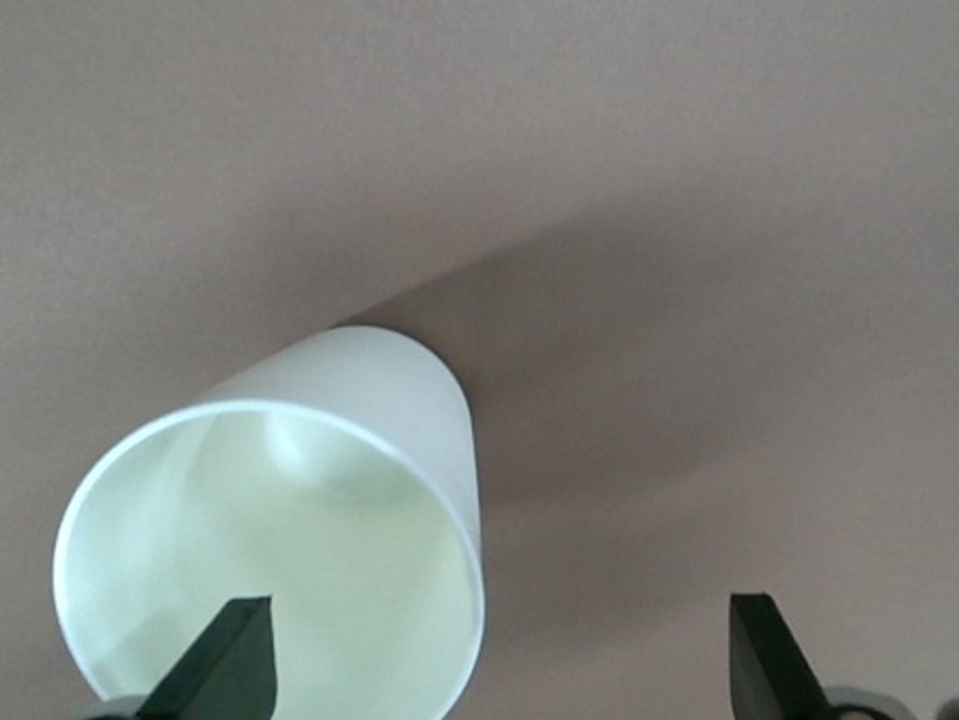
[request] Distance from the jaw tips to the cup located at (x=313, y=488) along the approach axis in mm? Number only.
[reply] 60
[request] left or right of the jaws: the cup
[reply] left
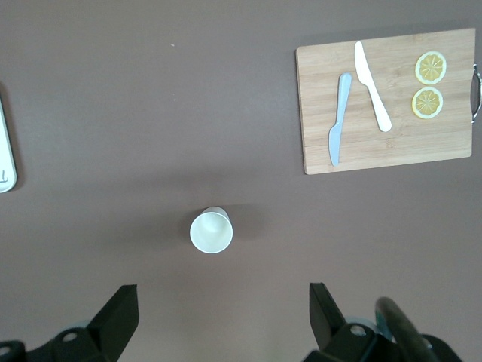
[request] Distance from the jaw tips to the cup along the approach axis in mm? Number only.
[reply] 414
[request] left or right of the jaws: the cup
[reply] left
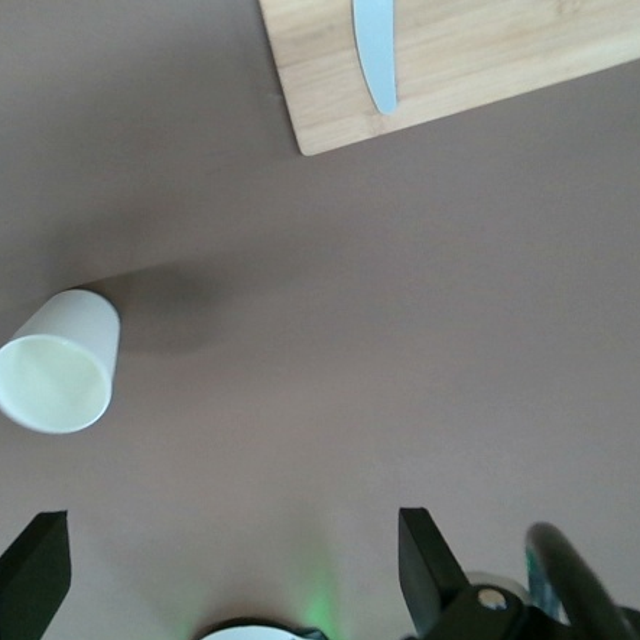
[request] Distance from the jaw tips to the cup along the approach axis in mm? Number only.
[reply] 237
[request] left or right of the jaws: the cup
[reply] left
